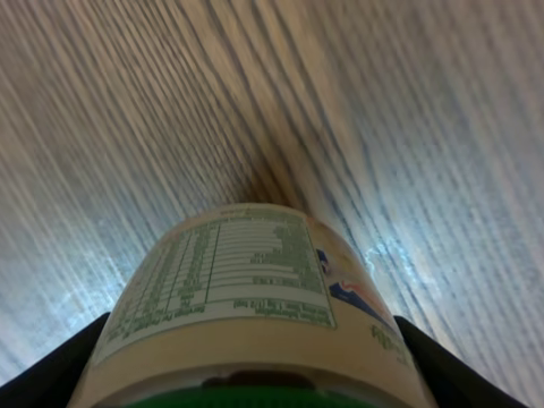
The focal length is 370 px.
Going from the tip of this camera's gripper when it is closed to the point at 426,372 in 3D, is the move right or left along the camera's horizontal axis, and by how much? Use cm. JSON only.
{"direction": "right", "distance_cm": 3.6}

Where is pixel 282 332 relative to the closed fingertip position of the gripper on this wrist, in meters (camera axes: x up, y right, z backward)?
(0.013, 0.008, 0.034)

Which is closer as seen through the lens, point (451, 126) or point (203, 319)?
point (203, 319)

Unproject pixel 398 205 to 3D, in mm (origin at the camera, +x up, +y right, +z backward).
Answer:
(-1, 48, -144)

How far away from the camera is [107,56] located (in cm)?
13.4

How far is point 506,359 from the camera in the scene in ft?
0.508

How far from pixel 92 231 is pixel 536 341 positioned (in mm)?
186

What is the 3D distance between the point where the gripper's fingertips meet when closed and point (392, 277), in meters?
0.076

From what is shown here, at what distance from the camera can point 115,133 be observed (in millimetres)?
139

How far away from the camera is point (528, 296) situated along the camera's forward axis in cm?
15.0

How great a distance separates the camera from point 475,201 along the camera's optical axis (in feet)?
0.471

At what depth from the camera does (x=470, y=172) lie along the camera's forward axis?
5.57 inches

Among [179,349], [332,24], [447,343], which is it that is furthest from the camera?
[447,343]

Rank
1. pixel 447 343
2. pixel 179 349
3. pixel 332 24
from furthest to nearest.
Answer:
pixel 447 343
pixel 332 24
pixel 179 349

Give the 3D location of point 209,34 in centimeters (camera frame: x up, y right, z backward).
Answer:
(6.2, -2.3, -13.3)

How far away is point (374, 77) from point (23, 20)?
0.132 metres

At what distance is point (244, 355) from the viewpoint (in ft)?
0.187

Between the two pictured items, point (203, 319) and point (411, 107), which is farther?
point (411, 107)

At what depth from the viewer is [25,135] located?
139mm

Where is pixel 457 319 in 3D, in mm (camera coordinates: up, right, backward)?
(-46, 75, -152)

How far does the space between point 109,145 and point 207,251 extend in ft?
0.272

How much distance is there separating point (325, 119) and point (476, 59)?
57 mm

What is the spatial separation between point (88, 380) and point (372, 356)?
0.048 metres

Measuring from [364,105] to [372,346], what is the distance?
0.314 feet

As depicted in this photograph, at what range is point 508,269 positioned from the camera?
14.8cm

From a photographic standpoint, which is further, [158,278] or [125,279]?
[125,279]

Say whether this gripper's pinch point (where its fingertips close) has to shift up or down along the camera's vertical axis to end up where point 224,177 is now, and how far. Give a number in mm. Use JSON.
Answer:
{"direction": "up", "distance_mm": 44}
